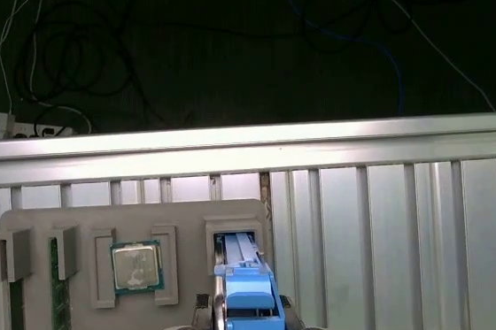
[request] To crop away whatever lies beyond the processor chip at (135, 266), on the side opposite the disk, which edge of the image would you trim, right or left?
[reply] left
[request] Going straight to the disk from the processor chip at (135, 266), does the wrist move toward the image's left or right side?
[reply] right
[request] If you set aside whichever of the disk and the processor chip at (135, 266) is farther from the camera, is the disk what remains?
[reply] yes
